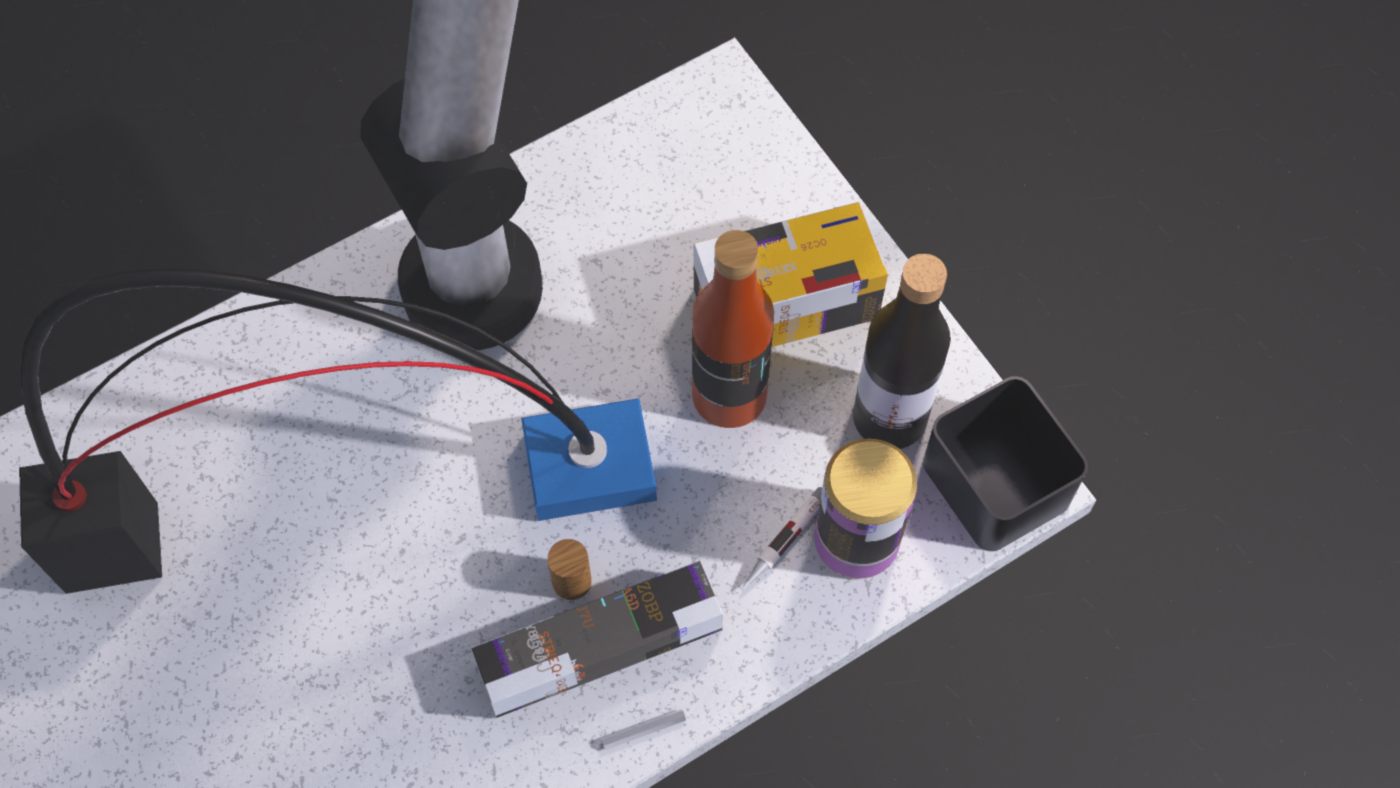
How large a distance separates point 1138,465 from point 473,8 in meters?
1.29

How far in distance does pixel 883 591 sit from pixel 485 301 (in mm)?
389

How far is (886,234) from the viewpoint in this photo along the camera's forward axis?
149.4cm

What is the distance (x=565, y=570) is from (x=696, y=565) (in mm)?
97

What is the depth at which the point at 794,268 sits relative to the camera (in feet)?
4.57

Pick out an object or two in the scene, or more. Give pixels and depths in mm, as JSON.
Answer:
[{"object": "marker", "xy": [786, 536], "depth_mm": 1364}, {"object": "box", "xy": [812, 271], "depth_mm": 1392}]

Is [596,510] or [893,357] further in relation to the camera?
[596,510]

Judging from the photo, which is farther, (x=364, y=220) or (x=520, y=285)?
(x=364, y=220)

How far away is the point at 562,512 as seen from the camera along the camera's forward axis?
137.3 cm

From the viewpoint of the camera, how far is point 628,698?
52.06 inches

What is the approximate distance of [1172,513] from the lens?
2.14m

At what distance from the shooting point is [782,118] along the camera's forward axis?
5.065 feet

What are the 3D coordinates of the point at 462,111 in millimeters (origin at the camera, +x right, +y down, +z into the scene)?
(-159, -190, 1199)

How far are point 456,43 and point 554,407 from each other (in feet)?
0.91

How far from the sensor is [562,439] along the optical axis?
137.5cm

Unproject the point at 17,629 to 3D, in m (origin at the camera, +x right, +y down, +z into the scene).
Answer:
(-0.513, 0.177, 1.343)

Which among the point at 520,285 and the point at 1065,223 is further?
the point at 1065,223

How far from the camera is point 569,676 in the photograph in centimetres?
129.6
